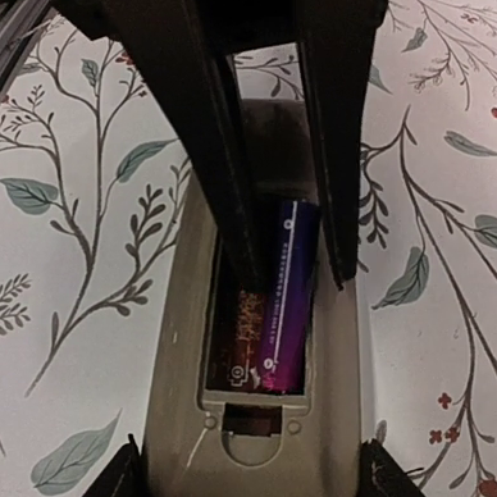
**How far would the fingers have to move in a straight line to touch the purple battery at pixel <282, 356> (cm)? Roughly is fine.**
~3cm

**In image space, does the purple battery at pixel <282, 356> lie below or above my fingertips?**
above

